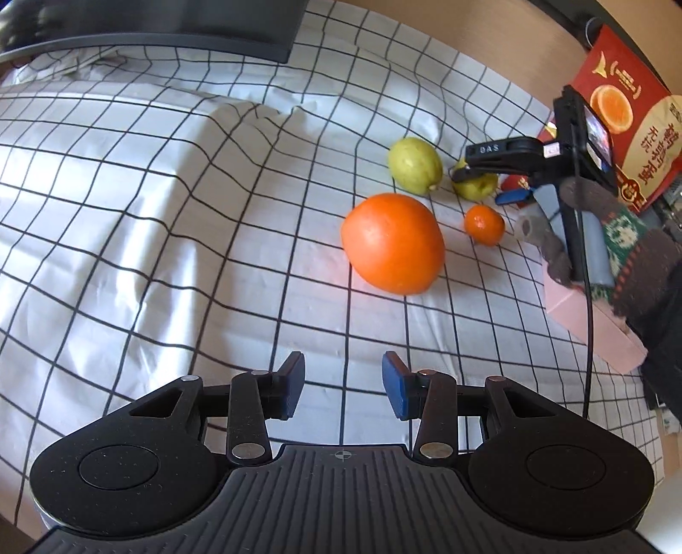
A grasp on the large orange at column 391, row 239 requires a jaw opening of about 75 millimetres.
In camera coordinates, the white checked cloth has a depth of 206 millimetres.
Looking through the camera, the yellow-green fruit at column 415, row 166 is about 310 millimetres away.
